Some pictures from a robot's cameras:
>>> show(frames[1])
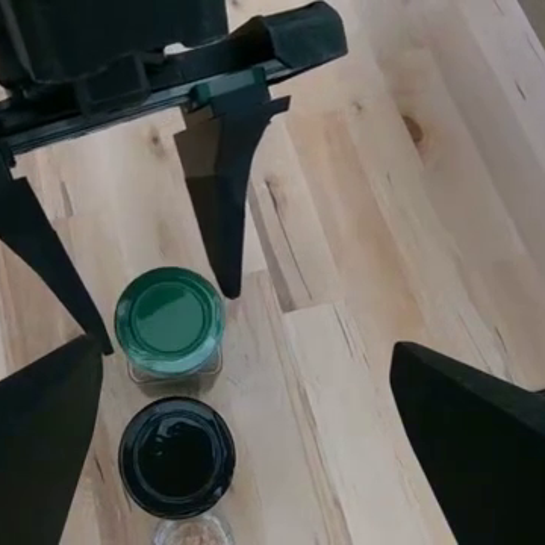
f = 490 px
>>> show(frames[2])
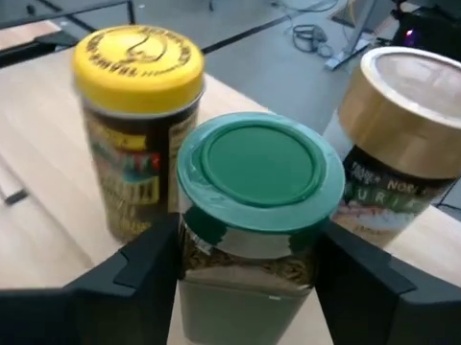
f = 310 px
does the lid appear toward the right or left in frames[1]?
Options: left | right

left

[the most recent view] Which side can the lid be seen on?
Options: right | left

left

